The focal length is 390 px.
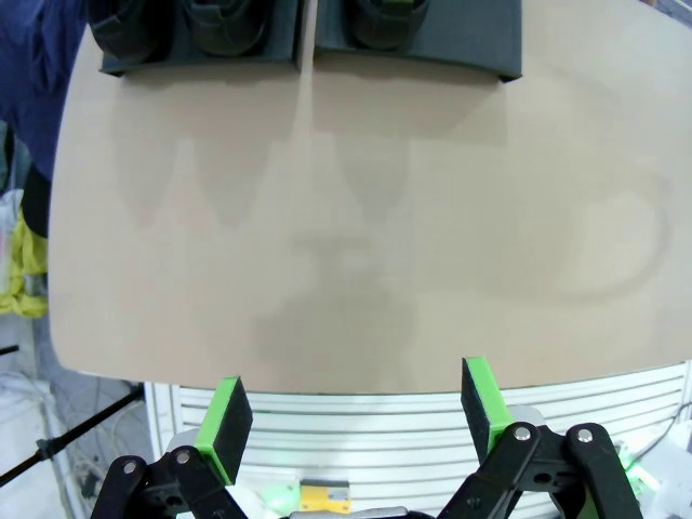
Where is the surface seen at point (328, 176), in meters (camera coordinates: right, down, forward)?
(-0.022, -0.093, 0.398)

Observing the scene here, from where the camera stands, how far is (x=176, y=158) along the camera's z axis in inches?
15.33

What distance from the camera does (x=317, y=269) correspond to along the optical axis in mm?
400

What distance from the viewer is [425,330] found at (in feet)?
1.34

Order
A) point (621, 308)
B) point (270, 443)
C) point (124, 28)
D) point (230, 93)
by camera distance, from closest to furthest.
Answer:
point (124, 28) → point (230, 93) → point (621, 308) → point (270, 443)

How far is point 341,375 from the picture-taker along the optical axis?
1.324 feet

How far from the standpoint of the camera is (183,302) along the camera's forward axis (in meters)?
0.39

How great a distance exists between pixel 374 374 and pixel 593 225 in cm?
31.9

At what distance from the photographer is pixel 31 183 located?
0.81 meters

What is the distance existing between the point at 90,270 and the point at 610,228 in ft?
2.08

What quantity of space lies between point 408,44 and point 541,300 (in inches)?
12.26

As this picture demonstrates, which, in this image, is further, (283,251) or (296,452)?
(296,452)

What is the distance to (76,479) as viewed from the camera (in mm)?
1267

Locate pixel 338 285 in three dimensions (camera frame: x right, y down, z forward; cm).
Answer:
(-1.1, 2.0, 40.2)

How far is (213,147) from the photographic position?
15.40 inches

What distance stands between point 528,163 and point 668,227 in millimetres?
256

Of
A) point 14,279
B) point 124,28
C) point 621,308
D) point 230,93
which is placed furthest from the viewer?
point 14,279

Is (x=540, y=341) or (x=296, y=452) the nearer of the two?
(x=540, y=341)

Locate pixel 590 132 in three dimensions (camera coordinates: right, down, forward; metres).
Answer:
(0.307, -0.171, 0.413)

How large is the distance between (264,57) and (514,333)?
392mm

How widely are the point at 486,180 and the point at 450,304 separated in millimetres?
142

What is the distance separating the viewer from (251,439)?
0.54 metres

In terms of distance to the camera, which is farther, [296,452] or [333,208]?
[296,452]
